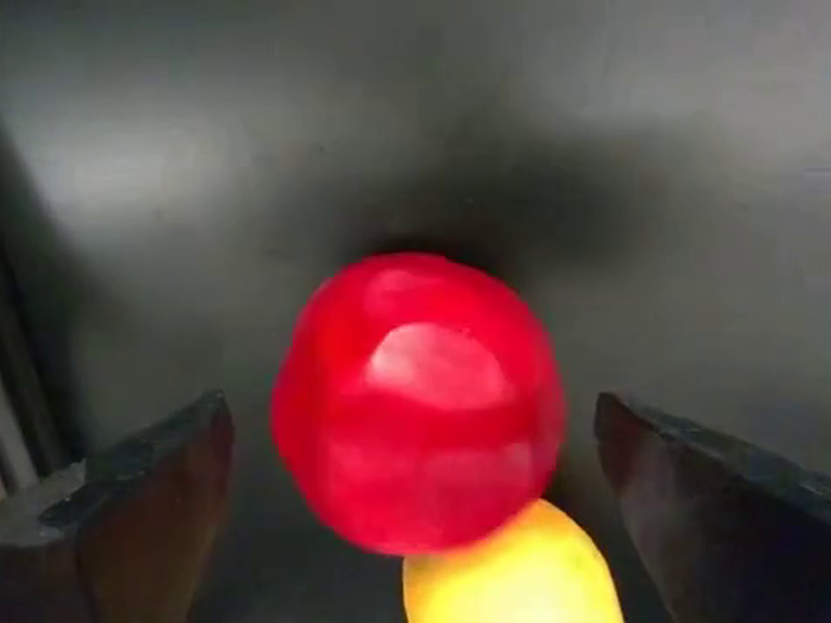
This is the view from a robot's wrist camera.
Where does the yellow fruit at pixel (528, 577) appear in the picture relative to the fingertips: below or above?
below
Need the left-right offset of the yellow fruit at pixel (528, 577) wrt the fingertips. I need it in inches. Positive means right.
+1.2
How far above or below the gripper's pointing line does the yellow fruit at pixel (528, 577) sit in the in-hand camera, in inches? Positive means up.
-2.1
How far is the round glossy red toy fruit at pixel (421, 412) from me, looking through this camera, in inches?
4.3
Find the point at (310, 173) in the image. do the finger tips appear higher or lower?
lower
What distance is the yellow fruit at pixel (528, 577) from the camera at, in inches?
5.5
